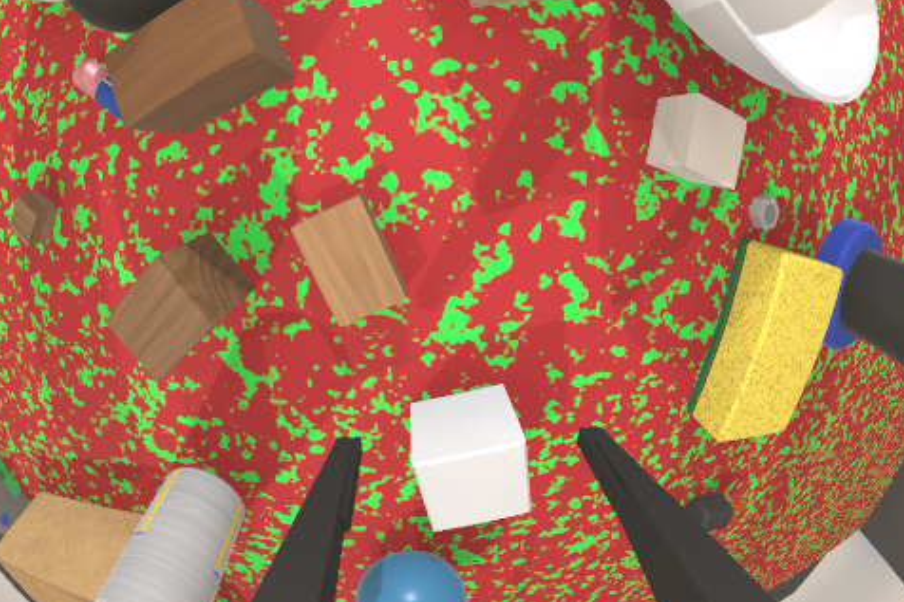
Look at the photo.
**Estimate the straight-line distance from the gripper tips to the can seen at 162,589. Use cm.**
15.3

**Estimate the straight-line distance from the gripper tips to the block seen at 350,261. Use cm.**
8.0

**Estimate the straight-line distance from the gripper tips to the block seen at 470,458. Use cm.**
1.3

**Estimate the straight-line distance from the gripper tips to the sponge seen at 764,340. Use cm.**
15.0

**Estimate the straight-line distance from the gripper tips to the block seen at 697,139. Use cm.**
14.2

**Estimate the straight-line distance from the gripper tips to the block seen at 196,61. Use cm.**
15.5

